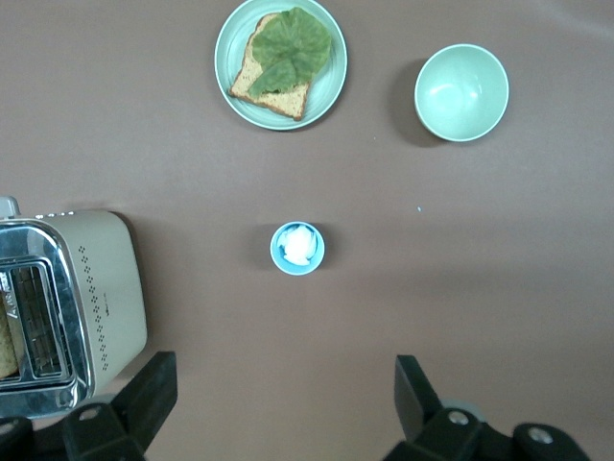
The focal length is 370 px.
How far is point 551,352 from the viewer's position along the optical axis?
2.095 ft

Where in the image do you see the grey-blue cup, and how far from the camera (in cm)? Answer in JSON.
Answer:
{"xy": [297, 247], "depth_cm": 58.0}

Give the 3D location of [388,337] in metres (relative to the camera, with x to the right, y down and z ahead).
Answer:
(0.134, 0.176, 0.636)

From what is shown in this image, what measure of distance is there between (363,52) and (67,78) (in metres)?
0.469

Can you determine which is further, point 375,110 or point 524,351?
point 524,351

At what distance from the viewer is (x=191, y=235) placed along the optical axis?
2.019 feet

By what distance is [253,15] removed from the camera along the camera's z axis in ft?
1.853

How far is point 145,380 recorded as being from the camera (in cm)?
12.5

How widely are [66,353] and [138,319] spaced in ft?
0.430

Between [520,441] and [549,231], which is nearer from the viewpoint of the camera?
[520,441]

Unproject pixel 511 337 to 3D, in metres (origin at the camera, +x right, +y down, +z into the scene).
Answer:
(0.347, 0.177, 0.635)

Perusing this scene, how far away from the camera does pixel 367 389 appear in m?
0.647

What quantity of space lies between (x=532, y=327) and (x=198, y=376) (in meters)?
0.585

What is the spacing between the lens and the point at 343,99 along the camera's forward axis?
0.588 meters

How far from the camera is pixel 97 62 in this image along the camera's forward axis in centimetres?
58.1

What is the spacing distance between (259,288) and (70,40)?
1.614 ft

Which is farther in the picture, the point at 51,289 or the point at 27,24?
the point at 27,24

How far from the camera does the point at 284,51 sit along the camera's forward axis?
1.824ft
